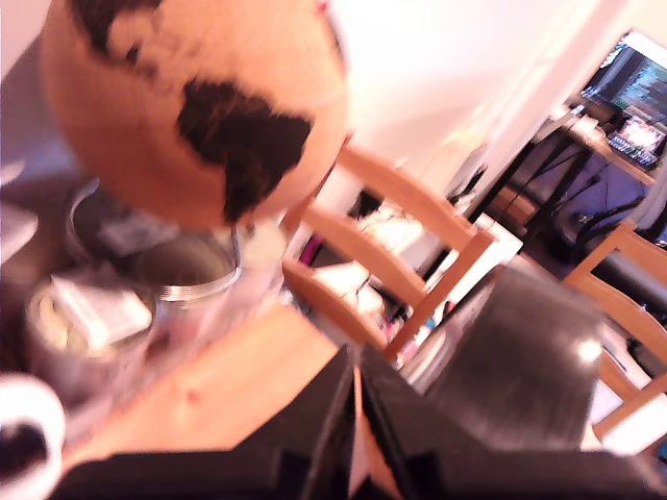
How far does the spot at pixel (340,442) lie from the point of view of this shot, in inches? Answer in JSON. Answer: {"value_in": 3.9}
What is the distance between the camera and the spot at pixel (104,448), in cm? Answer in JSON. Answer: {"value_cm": 43.1}
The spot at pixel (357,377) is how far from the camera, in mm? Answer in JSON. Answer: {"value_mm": 114}
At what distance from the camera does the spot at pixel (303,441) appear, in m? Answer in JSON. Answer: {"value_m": 0.082}
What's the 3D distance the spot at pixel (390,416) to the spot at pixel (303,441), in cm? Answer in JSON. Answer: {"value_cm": 1.8}
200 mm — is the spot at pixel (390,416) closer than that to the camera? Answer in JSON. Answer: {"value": true}
